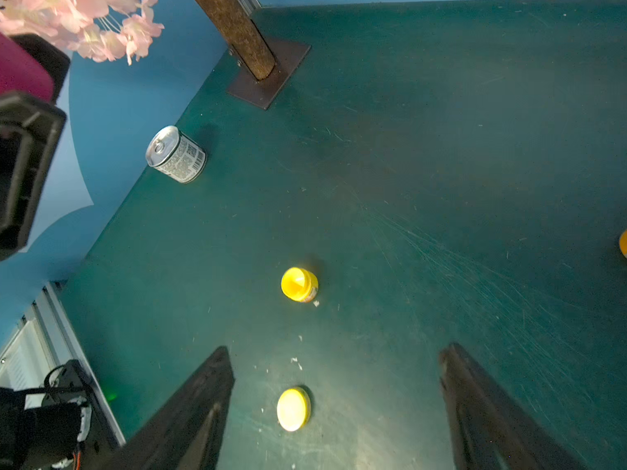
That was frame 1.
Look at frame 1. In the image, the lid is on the left.
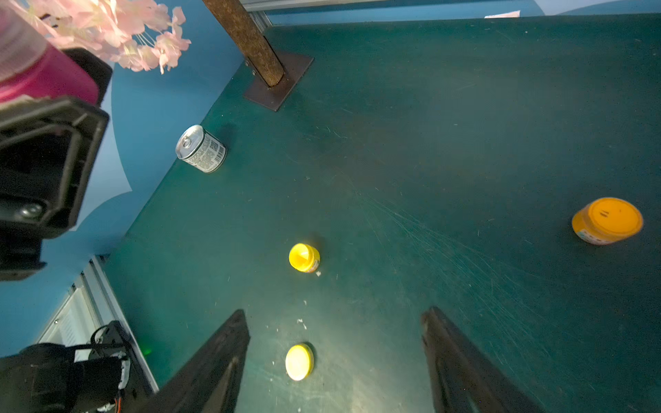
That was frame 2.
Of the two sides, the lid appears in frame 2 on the left.
